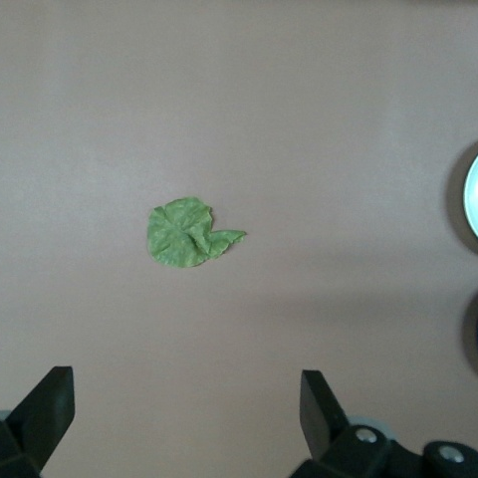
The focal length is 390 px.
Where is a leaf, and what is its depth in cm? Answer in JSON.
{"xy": [181, 239], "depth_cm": 59.4}
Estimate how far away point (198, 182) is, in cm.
59.3
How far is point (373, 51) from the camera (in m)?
0.574
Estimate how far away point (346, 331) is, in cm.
60.1
